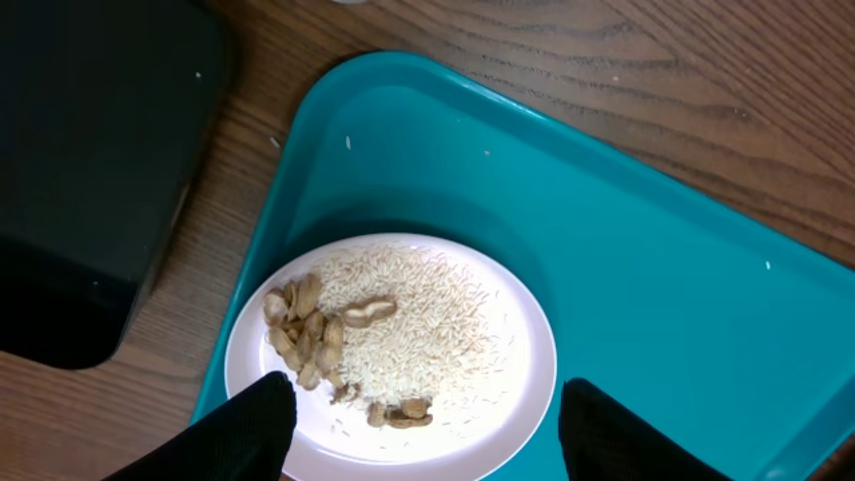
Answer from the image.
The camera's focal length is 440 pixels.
Relative to where the gripper currently aims, the white bowl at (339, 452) lies 57 mm to the left and 173 mm down.
Counting only the direction the gripper points, the teal tray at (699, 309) is ahead of the jaw tips by 150 mm.
The side-to-side move that centers the gripper on the teal tray is 167 mm to the right.
Counting only the direction the gripper points, the white bowl is ahead of the jaw tips by 120 mm.
